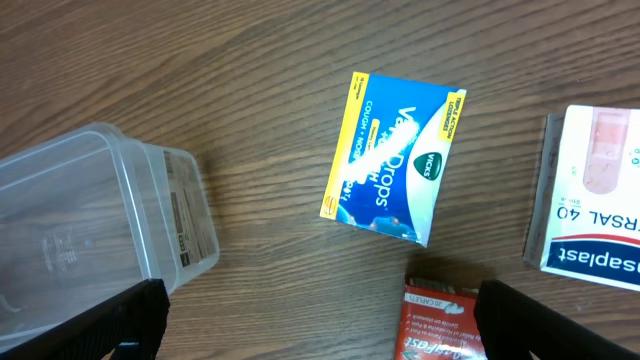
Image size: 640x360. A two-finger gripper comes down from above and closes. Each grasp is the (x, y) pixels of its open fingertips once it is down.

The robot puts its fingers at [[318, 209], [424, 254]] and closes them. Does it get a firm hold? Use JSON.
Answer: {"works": false, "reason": "off_balance"}

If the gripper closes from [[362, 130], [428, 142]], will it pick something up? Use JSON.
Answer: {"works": false, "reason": "too_narrow"}

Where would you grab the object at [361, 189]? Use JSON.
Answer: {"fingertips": [[334, 145], [448, 171]]}

